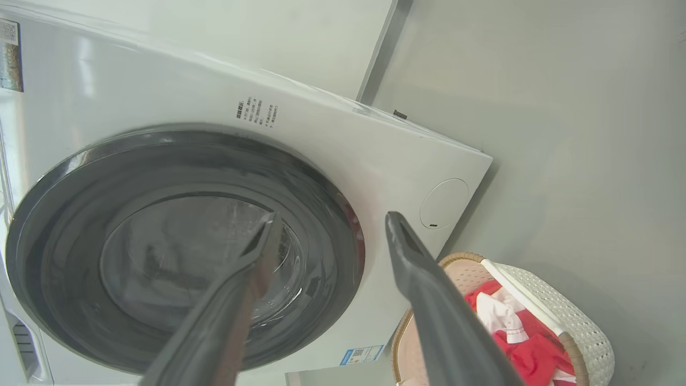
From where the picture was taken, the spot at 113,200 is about 30.3 centimetres away.
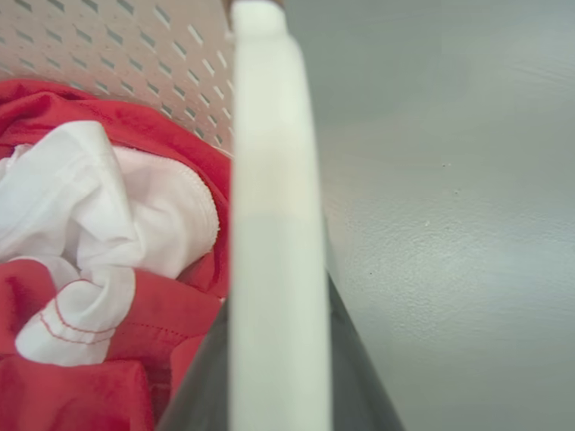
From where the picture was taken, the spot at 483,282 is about 18.6 centimetres away.
